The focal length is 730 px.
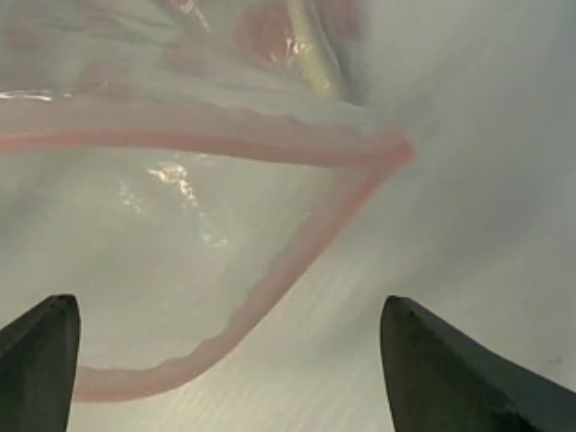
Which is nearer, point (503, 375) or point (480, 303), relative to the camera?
point (503, 375)

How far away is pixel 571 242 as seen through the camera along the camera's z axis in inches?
10.05

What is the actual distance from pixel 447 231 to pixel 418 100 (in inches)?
1.98

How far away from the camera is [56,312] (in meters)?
0.131

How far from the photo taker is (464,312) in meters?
0.263

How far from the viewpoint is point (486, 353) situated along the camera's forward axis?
0.373ft

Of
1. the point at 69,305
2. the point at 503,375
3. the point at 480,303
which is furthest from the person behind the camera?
the point at 480,303

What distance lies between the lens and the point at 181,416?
291 mm

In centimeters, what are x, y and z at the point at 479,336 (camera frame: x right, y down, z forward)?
(6.7, 4.3, 26.1)

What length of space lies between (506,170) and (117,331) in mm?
168

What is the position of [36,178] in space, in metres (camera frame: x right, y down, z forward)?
(-0.115, -0.017, 0.321)

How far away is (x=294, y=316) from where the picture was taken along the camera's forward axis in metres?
0.281

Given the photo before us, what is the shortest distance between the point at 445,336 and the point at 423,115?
16.7 centimetres

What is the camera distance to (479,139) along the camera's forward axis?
0.877ft

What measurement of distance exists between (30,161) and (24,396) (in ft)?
0.771

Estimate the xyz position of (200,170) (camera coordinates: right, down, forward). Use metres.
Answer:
(-0.036, -0.018, 0.294)

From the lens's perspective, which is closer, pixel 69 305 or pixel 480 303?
pixel 69 305

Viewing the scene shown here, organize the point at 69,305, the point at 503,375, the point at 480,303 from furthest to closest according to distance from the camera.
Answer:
the point at 480,303 → the point at 69,305 → the point at 503,375

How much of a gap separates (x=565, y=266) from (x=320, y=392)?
0.325ft

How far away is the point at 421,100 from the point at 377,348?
3.68 inches

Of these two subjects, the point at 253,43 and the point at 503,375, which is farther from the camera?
the point at 253,43

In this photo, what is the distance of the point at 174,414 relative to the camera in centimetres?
29.2

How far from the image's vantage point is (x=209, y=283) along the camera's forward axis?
0.958 ft
